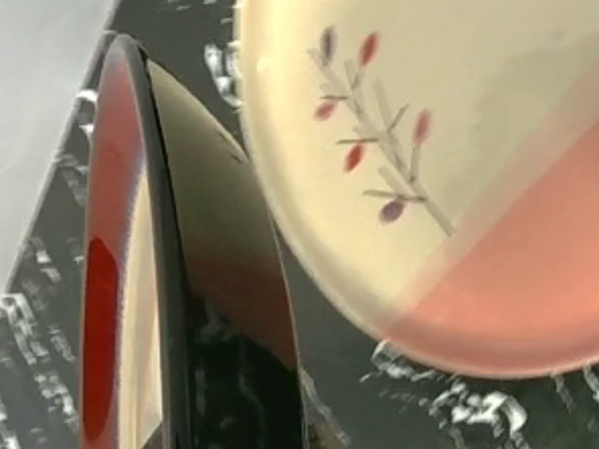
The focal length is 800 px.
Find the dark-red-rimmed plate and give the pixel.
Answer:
(130,304)

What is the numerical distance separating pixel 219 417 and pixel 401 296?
213 mm

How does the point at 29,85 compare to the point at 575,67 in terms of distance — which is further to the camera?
the point at 29,85

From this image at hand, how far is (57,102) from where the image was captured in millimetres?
465

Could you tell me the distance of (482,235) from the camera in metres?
0.28

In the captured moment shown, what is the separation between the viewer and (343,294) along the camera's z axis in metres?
0.32

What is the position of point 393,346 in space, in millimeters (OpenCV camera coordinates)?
(38, 51, 324)

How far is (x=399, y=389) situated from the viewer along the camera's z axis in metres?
0.33

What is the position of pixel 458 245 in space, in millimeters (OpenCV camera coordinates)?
(55, 8, 283)

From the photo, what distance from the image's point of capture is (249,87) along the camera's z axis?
341 millimetres

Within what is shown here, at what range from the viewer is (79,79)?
0.46 meters

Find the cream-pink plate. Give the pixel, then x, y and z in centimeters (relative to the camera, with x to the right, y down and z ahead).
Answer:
[553,104], at (7.6, -3.5, 24.9)

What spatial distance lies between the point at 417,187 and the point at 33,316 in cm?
38.0

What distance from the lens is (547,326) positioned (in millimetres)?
260

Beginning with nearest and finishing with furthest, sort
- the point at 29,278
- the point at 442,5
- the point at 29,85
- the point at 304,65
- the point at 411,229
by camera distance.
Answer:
the point at 442,5
the point at 411,229
the point at 304,65
the point at 29,85
the point at 29,278

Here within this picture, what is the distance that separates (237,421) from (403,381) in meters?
0.23

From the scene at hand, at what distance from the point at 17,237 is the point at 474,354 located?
0.38 metres

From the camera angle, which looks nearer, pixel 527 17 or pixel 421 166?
pixel 527 17

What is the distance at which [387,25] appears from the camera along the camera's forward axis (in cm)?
29.1
